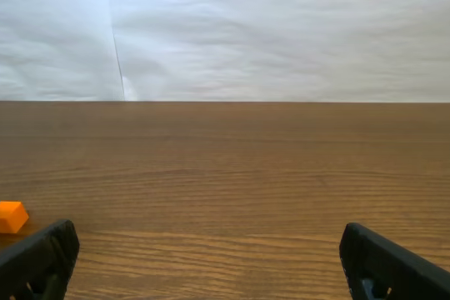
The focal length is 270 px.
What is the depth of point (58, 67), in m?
0.613
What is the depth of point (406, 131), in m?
0.509
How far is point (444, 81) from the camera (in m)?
0.588
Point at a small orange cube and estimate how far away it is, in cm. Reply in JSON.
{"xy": [6, 217], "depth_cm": 30.6}
